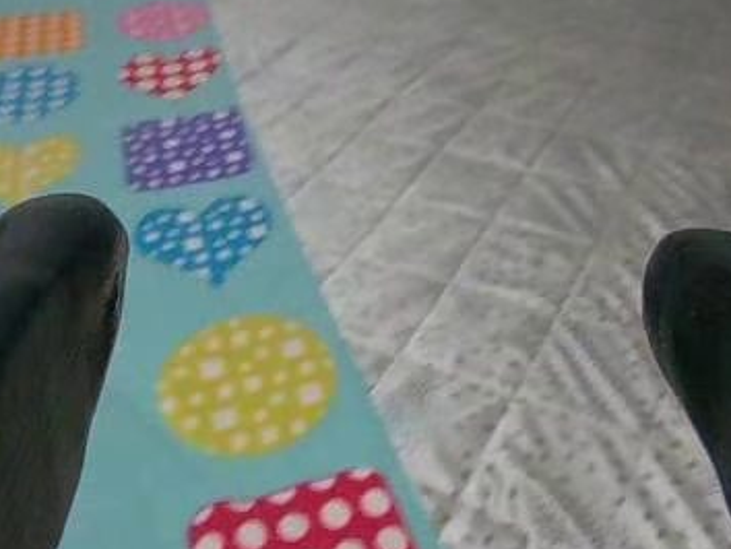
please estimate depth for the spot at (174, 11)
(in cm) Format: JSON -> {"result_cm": 116}
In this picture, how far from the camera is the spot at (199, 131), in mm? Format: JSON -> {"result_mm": 913}
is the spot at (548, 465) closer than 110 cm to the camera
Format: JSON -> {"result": true}
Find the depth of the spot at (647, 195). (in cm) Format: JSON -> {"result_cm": 82}
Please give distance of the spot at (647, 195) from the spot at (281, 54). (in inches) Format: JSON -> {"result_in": 20}
